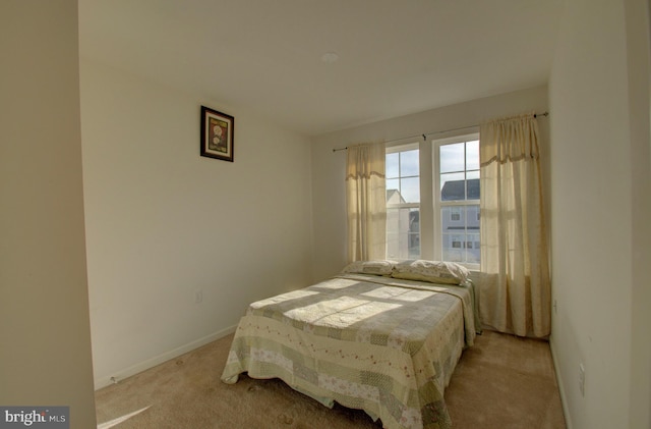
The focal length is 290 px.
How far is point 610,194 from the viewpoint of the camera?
0.86 m

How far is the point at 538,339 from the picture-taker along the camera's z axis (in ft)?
8.82

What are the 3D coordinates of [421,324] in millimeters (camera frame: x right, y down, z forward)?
(604, 691, 1792)

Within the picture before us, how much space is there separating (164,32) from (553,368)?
3.71 m

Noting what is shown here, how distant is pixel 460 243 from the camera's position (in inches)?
126

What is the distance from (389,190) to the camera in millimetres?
3697

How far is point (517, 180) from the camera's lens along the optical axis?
9.09ft

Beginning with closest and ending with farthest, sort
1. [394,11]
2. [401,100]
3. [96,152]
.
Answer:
1. [394,11]
2. [96,152]
3. [401,100]

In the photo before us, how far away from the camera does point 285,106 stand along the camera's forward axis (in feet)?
10.3

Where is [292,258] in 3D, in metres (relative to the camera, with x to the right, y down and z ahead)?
(-0.46, 0.60, 3.93)

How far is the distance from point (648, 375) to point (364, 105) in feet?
9.92

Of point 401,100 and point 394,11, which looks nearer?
point 394,11

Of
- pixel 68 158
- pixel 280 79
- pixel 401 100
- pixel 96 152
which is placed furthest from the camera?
pixel 401 100

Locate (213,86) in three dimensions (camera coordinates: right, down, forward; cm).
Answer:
(-103, -118, 262)

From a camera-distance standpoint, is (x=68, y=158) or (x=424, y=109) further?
(x=424, y=109)

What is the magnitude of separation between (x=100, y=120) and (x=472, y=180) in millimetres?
3503

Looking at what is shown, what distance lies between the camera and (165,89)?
2576 millimetres

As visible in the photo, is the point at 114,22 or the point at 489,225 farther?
the point at 489,225

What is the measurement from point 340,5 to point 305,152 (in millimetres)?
2590

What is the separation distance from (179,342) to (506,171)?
140 inches

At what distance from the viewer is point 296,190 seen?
159 inches

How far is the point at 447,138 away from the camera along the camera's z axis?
323 cm

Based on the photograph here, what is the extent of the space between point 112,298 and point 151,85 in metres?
1.80
